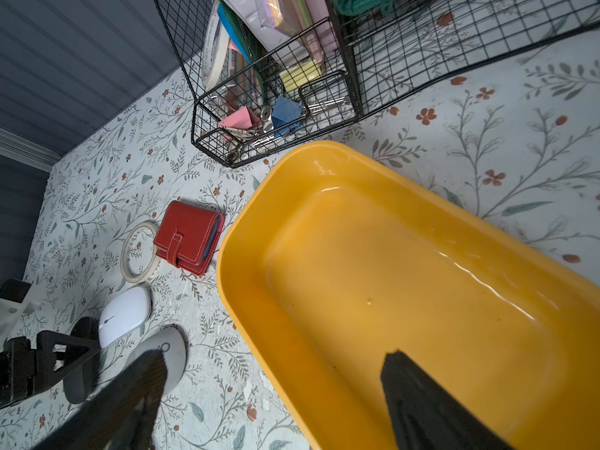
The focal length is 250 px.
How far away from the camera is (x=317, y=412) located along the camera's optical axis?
18.1cm

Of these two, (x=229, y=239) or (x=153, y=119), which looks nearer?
(x=229, y=239)

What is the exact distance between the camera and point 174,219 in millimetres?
342

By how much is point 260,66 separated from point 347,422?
32.0 cm

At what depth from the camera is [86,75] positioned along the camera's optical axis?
19.50 inches

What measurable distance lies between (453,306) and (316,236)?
0.414 feet

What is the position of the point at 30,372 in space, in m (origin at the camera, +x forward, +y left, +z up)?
(0.266, 0.314, -0.161)

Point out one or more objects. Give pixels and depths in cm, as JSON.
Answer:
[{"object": "storage box", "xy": [394, 272], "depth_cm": 22.8}]

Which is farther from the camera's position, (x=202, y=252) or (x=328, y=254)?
(x=202, y=252)

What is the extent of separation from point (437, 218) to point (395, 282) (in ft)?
0.216

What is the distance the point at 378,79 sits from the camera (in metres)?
0.283

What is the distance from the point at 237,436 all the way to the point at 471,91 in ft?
1.241

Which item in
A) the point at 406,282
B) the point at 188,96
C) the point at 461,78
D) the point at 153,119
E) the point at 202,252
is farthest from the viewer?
the point at 153,119

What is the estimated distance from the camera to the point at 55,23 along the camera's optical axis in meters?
0.403

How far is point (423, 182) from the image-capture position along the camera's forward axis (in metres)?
0.241

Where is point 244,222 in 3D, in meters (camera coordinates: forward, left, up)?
(0.236, 0.054, 0.003)

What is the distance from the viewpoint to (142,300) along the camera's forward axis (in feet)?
1.104

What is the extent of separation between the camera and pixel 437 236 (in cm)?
21.4
